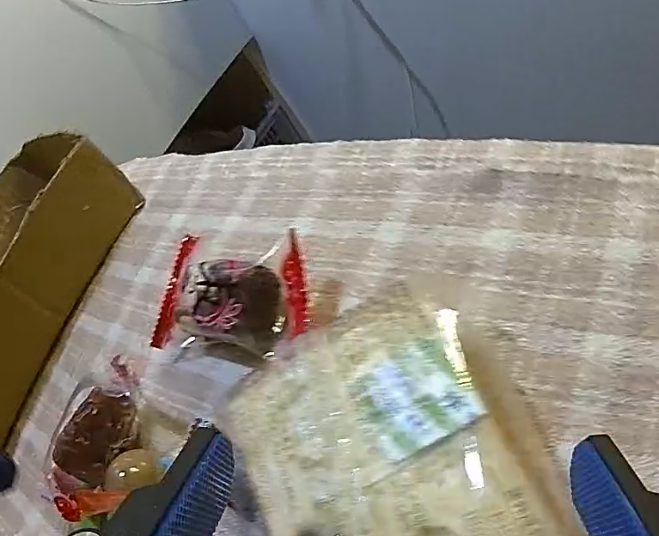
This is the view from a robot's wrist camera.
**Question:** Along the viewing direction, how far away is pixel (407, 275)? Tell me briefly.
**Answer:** In camera coordinates, pixel (407, 275) has a depth of 20.8 cm.

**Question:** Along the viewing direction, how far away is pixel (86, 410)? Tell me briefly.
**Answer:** In camera coordinates, pixel (86, 410) has a depth of 20.8 cm.

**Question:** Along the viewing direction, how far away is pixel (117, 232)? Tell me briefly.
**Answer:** In camera coordinates, pixel (117, 232) has a depth of 33.3 cm.

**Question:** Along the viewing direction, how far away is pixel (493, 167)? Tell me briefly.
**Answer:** In camera coordinates, pixel (493, 167) has a depth of 21.5 cm.

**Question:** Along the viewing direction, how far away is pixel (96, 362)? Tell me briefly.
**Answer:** In camera coordinates, pixel (96, 362) has a depth of 27.7 cm.

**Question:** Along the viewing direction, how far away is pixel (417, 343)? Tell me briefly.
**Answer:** In camera coordinates, pixel (417, 343) has a depth of 14.8 cm.

